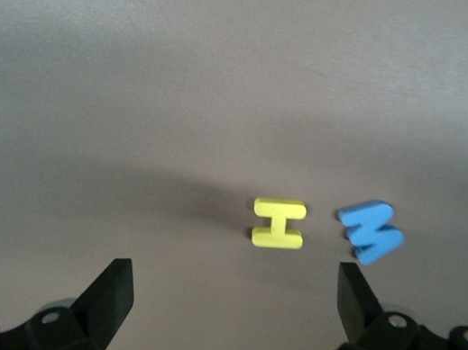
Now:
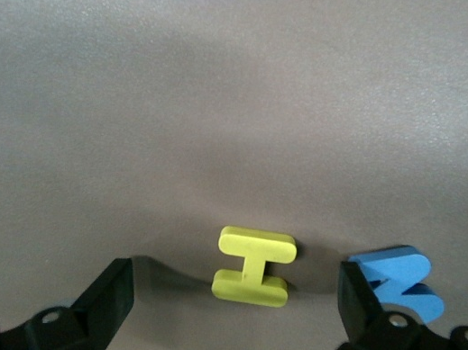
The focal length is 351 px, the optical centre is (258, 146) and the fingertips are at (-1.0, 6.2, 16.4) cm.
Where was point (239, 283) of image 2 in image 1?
[270, 235]
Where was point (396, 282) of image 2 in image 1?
[370, 224]
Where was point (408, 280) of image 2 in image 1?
[378, 221]
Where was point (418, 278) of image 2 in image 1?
[385, 219]
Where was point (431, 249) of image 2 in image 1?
[394, 200]
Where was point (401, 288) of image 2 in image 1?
[374, 227]
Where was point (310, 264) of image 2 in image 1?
[315, 217]
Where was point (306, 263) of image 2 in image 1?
[312, 217]
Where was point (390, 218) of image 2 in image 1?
[366, 183]
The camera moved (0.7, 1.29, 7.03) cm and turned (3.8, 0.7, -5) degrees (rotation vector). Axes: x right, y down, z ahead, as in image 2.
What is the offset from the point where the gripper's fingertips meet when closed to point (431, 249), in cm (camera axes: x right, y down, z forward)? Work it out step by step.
In image 1: (394, 200)
Lens distortion: small
Corrected for the turn = (394, 200) rotated by (-3.8, -0.7, 5) degrees = (385, 235)
Parallax in x = 385 − 431 = -46 px
Pixels from centre = 385 − 258 = 127 px
Depth = (focal length × move right − pixels from centre × move ahead) / parallax = (351 × 0.7 − 127 × 7.03) / (-46) = (245.7 − 892.81) / (-46) = -647.11 / (-46) = 14.1 cm
Right of the camera = (x − centre x) × depth / focal length = (431 − 258) × 14.1 / 351 = 6.9 cm
Down from the camera = (y − centre y) × depth / focal length = (249 − 146) × 14.1 / 351 = 4.1 cm
From the fingertips = (right, down, depth) − fingertips = (6.9, 4.1, 14.1) − (-1.0, 6.2, 16.4) = (7.9, -2.1, -2.3) cm
Between the fingers? no
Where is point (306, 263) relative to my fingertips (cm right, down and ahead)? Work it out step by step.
In image 1: (312, 217)
Lens distortion: small
Corrected for the turn = (312, 217) rotated by (-3.8, -0.7, 5) degrees = (301, 246)
Parallax in y = 246 − 263 = -17 px
Pixels from centre = 246 − 146 = 100 px
Depth = (focal length × move down − pixels from centre × move ahead) / parallax = (351 × 1.29 − 100 × 7.03) / (-17) = (452.79 − 703) / (-17) = -250.21 / (-17) = 14.7 cm
Right of the camera = (x − centre x) × depth / focal length = (306 − 258) × 14.7 / 351 = 2.0 cm
Down from the camera = (y − centre y) × depth / focal length = (263 − 146) × 14.7 / 351 = 4.9 cm
From the fingertips = (right, down, depth) − fingertips = (2.0, 4.9, 14.7) − (-1.0, 6.2, 16.4) = (3.0, -1.3, -1.7) cm
Between the fingers? maybe
